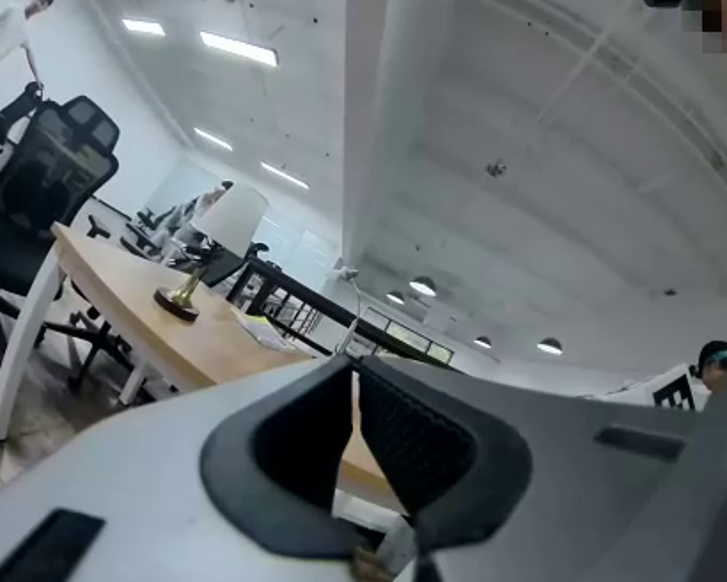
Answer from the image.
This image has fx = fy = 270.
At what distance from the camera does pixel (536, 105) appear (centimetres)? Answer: 202.5 cm
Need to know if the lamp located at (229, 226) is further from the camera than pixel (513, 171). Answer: Nope
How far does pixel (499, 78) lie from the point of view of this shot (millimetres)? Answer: 1945 mm
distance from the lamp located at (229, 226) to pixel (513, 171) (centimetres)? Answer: 360.6 cm
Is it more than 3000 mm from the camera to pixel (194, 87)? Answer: Yep
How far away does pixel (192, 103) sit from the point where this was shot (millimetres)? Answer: 4683 mm
